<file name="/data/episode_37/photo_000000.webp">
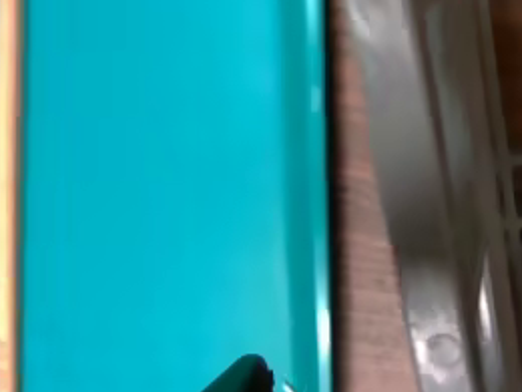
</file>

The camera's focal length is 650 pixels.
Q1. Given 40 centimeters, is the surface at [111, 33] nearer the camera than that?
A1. yep

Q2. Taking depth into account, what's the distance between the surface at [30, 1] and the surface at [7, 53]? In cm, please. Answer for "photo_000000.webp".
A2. approx. 1.9 centimeters

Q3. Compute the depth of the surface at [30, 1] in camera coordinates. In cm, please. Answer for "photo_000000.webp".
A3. approx. 21.5 centimeters

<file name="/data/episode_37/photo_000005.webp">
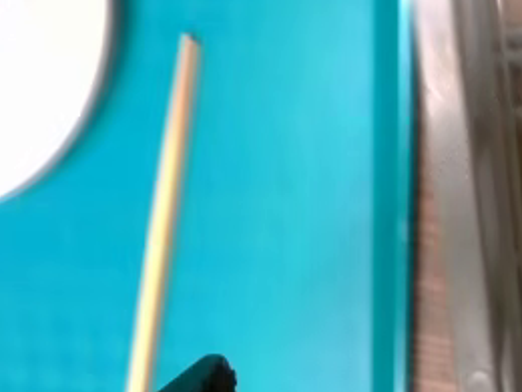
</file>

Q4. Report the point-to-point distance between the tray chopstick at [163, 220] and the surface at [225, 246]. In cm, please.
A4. approx. 2.8 centimeters

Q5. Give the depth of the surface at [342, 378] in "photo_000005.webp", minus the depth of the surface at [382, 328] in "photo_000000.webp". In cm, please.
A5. 5.8 centimeters

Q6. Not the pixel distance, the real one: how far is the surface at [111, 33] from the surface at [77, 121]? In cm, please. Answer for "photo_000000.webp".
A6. approx. 3.3 centimeters

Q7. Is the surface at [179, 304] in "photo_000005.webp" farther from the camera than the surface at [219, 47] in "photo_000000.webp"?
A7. yep

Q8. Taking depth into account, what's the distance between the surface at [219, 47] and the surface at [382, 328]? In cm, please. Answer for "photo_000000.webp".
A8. approx. 10.5 centimeters

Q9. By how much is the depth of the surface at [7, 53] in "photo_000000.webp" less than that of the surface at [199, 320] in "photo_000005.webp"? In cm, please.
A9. 7.2 centimeters

